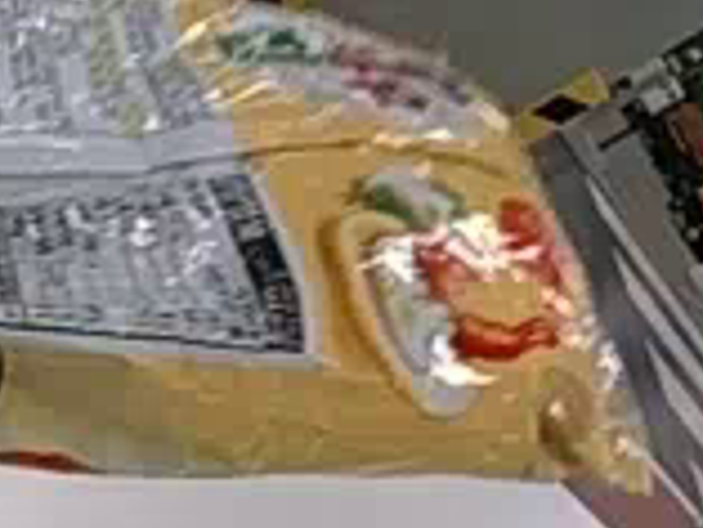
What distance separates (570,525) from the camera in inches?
32.52

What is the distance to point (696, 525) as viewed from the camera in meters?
4.58

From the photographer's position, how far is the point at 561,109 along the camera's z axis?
2344 mm

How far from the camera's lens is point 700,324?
26.002ft

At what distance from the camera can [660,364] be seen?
5.81 metres

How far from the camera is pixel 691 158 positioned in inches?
309.93
